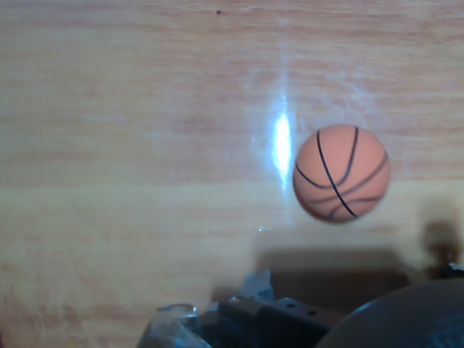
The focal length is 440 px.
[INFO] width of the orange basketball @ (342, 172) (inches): 2.2
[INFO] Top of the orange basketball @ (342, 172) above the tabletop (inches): 2.3
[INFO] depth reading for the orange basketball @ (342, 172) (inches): 9.9
